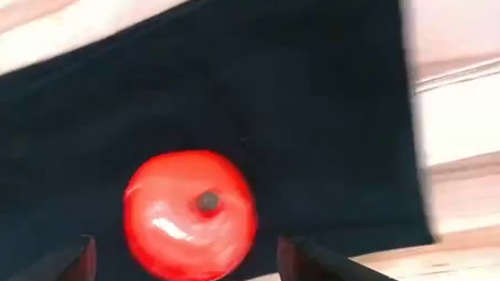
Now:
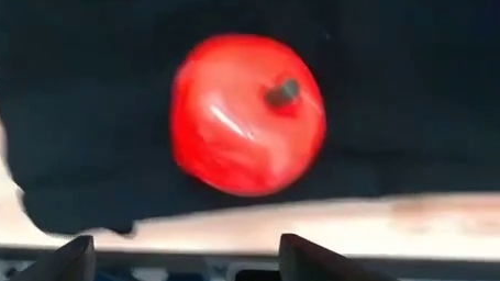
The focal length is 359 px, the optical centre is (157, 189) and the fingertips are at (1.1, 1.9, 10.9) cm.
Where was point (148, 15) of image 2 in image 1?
[96, 143]
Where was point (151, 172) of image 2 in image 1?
[124, 270]
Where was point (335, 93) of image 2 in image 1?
[264, 184]
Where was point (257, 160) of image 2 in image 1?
[202, 258]
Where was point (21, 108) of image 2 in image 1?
[1, 224]
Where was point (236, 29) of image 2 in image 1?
[170, 145]
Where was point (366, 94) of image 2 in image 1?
[289, 181]
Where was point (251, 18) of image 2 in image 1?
[180, 136]
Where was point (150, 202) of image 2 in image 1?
out of view
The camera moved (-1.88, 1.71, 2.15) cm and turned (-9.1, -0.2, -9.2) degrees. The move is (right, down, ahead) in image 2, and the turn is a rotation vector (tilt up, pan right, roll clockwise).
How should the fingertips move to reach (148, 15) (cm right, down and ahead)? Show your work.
In image 1: (96, 143)
Lens distortion: small
Without the rotation = (96, 143) rotated by (9.1, 0.2, 9.2) degrees = (108, 74)
Disparity in y = 74 - 15 = 59 px
Pixels from centre = 74 - 189 = -115 px
Depth = (focal length * move down - pixels from centre * move ahead) / disparity = (359 * 1.71 - (-115) * 2.15) / 59 = (613.89 - (-247.25)) / 59 = 861.14 / 59 = 14.6 cm
Right of the camera = (x - centre x) * depth / focal length = (148 - 157) * 14.6 / 359 = -0.4 cm
Down from the camera = (y - centre y) * depth / focal length = (15 - 189) * 14.6 / 359 = -7.1 cm
From the fingertips = (right, down, depth) - fingertips = (-0.4, -7.1, 14.6) - (1.1, 1.9, 10.9) = (-1.5, -9.0, 3.7) cm
Is that point where the fingertips would close? no
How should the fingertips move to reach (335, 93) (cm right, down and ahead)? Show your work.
In image 1: (264, 184)
Lens distortion: small
Without the rotation = (264, 184) rotated by (9.1, 0.2, 9.2) degrees = (271, 144)
Disparity in x = 271 - 335 = -64 px
Pixels from centre = 271 - 157 = 114 px
Depth = (focal length * move right - pixels from centre * move ahead) / disparity = (359 * (-1.88) - 114 * 2.15) / (-64) = (-674.92 - 245.1) / (-64) = -920.02 / (-64) = 14.4 cm
Right of the camera = (x - centre x) * depth / focal length = (335 - 157) * 14.4 / 359 = 7.1 cm
Down from the camera = (y - centre y) * depth / focal length = (93 - 189) * 14.4 / 359 = -3.9 cm
From the fingertips = (right, down, depth) - fingertips = (7.1, -3.9, 14.4) - (1.1, 1.9, 10.9) = (6.0, -5.8, 3.5) cm
Is that point where the fingertips would close? no
